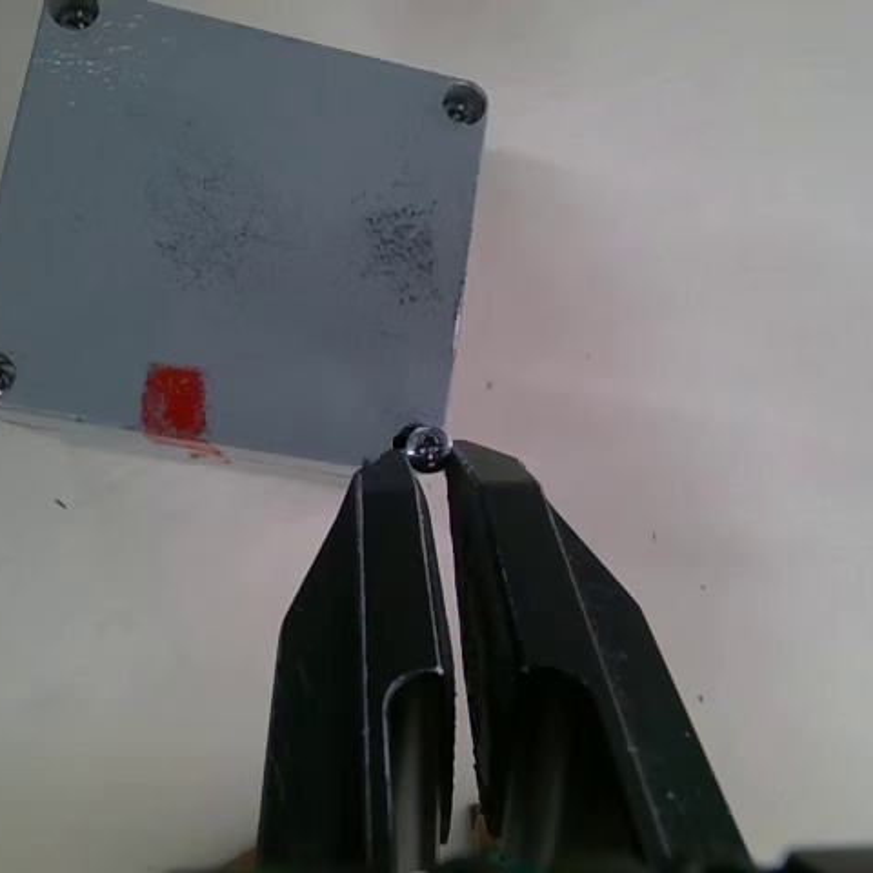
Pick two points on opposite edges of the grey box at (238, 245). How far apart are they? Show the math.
Actual span ≈ 7.8 cm
Edge pixels: (0, 193), (460, 295)
Apparent span = √((460 − 0)² + (295 − 193)²) = 471 px
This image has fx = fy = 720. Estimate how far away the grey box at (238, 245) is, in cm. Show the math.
Distance = focal length × actual span ÷ apparent span = 720 × 7.8 ÷ 471 = 11.9 cm
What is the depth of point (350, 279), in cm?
12.1
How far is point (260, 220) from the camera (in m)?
0.120
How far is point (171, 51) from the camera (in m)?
0.122
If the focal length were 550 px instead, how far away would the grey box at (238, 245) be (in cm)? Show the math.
Distance = focal length × actual span ÷ apparent span = 550 × 7.8 ÷ 471 = 9.1 cm
